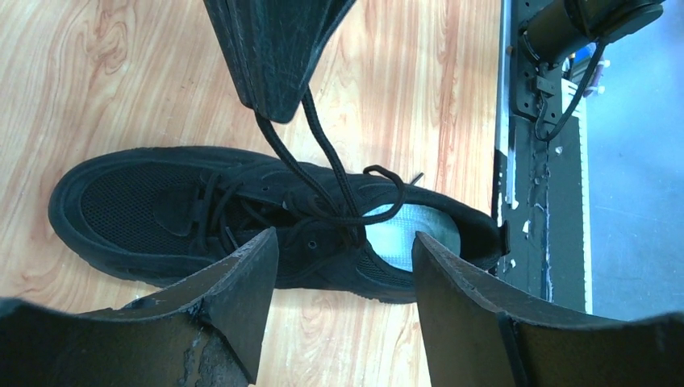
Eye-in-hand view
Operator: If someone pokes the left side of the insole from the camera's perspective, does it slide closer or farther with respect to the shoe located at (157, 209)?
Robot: farther
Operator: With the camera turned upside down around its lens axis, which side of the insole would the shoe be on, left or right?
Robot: right
